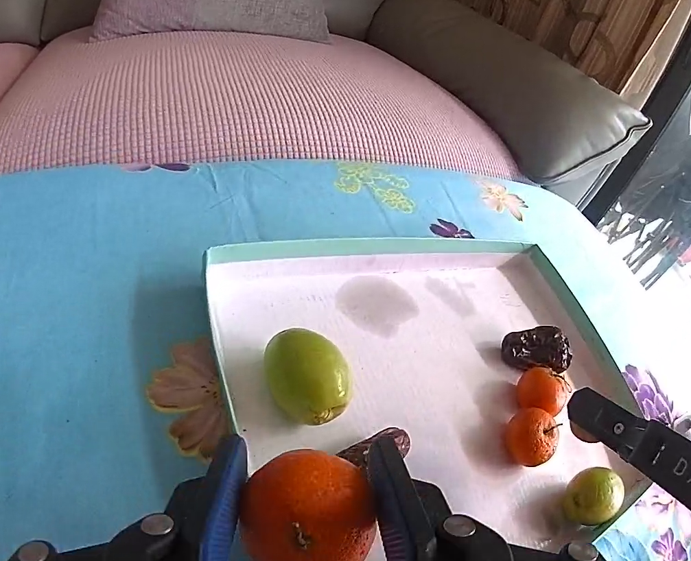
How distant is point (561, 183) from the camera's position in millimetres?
621

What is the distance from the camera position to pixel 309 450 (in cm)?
10.9

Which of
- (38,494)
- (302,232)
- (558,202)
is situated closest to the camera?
(38,494)

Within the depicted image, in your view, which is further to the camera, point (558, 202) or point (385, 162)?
point (558, 202)

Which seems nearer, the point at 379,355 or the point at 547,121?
the point at 379,355

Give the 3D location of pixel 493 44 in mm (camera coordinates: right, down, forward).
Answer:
(287, -454, 680)

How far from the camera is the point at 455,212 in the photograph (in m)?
0.402

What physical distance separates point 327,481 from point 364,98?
1.665ft

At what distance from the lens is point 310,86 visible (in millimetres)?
493

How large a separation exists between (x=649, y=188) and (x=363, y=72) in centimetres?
107.7

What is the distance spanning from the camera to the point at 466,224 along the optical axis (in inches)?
15.45

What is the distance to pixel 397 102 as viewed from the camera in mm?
540

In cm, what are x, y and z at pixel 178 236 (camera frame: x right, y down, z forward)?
(-11.2, -3.2, 26.9)

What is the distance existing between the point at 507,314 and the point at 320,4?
64.6 centimetres

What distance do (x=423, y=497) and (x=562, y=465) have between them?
215 millimetres

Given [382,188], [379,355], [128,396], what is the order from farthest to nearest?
[382,188] → [379,355] → [128,396]

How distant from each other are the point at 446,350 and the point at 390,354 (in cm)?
4.4

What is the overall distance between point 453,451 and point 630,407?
0.178 m

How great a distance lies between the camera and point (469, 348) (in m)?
0.283

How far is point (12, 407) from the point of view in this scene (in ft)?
0.512

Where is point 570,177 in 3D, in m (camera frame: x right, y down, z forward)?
(0.368, -0.176, 0.606)

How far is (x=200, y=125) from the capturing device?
15.07 inches
